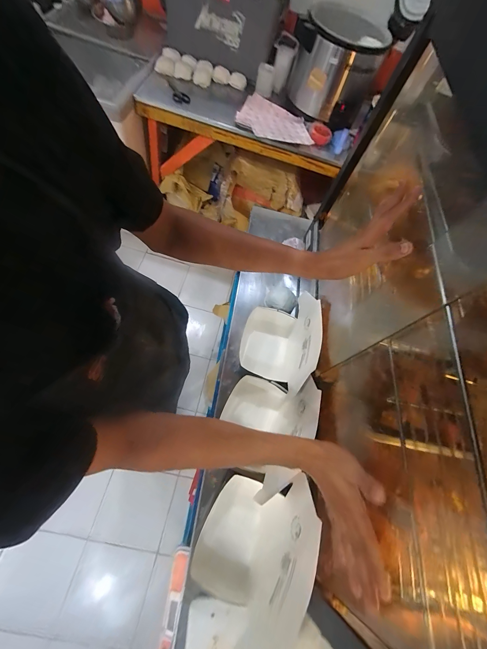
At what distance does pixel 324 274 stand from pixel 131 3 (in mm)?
1866

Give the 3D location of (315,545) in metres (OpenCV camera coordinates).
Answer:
(0.126, 0.388, 0.468)

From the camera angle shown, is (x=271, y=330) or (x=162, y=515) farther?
(x=162, y=515)

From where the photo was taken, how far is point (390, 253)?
352 mm

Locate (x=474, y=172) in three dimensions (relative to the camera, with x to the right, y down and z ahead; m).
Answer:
(0.372, -0.245, 0.430)

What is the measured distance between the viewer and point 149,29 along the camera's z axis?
1380 mm

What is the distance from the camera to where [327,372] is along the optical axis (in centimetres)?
55.4

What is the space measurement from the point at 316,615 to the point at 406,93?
913mm

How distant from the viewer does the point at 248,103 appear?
51.68 inches

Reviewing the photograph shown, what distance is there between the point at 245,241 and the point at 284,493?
0.49 m

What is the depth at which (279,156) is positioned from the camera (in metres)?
1.28

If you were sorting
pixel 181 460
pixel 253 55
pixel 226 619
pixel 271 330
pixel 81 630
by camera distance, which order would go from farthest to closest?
pixel 253 55, pixel 81 630, pixel 271 330, pixel 226 619, pixel 181 460

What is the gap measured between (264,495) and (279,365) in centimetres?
31.3

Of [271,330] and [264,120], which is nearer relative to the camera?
[271,330]

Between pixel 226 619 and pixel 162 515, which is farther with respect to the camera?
pixel 162 515

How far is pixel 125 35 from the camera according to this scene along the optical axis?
135.2 cm

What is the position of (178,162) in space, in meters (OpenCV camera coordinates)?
(-0.342, -0.856, 1.412)

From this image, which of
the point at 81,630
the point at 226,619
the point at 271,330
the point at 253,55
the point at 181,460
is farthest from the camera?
the point at 253,55

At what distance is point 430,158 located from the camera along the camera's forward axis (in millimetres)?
516

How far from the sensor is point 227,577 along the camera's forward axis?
49.5 cm

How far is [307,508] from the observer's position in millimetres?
504

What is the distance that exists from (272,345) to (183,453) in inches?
16.44

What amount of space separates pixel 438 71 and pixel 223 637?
40.72 inches
